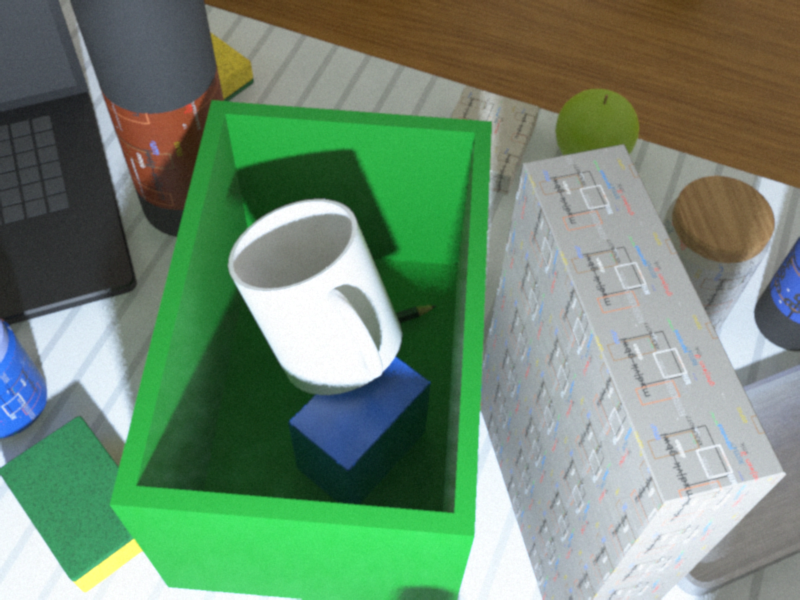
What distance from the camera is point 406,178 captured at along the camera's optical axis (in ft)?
2.344

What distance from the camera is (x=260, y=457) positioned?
28.06 inches

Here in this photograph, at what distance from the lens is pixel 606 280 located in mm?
465

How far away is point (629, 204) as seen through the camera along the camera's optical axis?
19.31 inches

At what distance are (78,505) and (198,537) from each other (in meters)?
0.145

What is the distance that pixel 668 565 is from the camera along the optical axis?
0.515 meters

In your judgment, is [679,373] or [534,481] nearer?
[679,373]

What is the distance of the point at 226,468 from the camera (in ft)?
2.321

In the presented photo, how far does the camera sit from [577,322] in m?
0.469

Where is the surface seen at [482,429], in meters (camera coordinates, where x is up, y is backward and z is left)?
(-0.100, -0.731, -0.064)

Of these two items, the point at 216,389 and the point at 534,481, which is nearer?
the point at 534,481

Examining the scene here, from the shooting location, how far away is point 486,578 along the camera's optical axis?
67.1 cm

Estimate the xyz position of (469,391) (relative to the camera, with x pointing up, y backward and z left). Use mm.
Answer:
(-54, -559, -41)

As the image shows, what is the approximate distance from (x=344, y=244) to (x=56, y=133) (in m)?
0.362

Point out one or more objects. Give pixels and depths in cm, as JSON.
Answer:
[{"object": "sponge", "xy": [73, 502], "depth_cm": 65.8}, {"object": "mug", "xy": [319, 299], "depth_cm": 58.7}]

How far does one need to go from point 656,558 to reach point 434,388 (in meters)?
0.282

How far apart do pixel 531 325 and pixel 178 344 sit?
0.717 ft

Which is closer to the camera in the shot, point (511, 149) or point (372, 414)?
point (372, 414)
